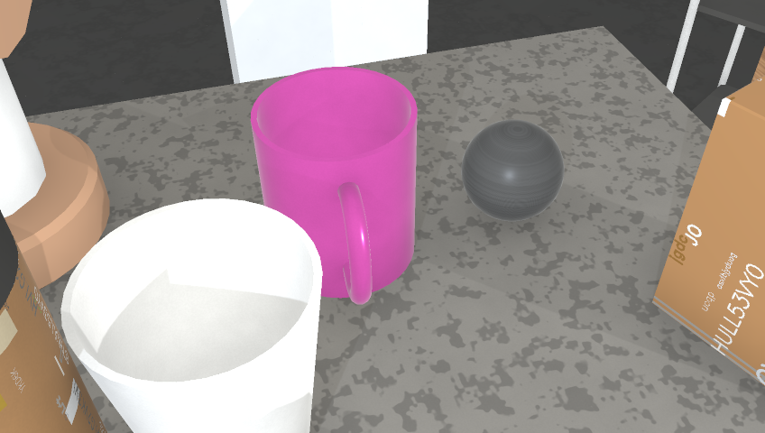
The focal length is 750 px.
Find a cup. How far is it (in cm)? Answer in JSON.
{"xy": [200, 318], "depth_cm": 31.9}
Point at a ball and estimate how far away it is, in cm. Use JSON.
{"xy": [512, 170], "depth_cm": 39.7}
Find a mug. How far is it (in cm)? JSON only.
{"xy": [320, 186], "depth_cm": 34.3}
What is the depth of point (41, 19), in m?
2.002
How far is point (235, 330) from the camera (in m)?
0.327
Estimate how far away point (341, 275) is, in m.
0.383
